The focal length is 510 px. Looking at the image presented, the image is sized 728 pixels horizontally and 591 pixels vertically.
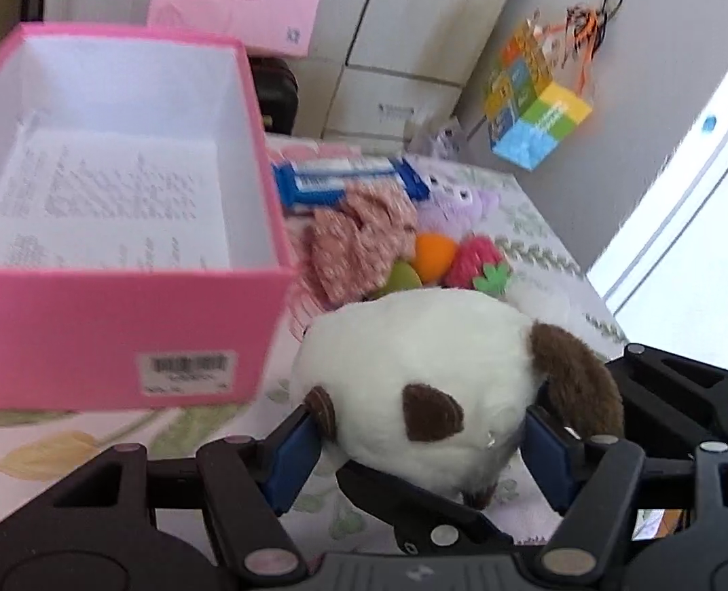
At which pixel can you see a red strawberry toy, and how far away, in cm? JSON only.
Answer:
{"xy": [475, 265], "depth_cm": 38.9}

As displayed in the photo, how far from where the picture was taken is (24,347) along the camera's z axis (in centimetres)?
19.6

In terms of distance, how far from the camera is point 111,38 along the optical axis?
34.4cm

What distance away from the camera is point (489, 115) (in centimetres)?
98.4

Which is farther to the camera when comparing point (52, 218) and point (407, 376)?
point (52, 218)

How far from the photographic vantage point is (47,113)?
0.370 meters

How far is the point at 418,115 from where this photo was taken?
1293 mm

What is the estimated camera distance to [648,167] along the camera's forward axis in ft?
2.413

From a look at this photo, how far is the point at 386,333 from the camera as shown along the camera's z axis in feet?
0.482

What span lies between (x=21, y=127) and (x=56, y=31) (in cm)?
9.5

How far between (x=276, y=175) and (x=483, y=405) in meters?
0.339

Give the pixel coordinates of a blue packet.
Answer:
[342, 177]

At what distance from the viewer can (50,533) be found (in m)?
0.061

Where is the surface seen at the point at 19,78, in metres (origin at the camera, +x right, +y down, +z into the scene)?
(-0.299, -0.183, 0.329)

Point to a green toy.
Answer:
[401,279]

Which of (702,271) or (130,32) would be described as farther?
(702,271)

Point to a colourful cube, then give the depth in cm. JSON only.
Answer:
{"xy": [537, 116], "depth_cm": 85.5}

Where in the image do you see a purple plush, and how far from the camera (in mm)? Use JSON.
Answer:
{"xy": [458, 201], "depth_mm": 453}

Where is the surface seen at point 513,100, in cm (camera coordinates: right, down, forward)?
(28.3, -38.3, 90.5)

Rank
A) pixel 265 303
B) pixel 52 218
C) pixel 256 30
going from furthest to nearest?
pixel 256 30 → pixel 52 218 → pixel 265 303

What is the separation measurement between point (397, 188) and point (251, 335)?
0.190 metres

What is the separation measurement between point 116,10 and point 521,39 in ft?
2.771

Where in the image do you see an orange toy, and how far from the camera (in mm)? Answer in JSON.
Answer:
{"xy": [434, 256], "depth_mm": 392}
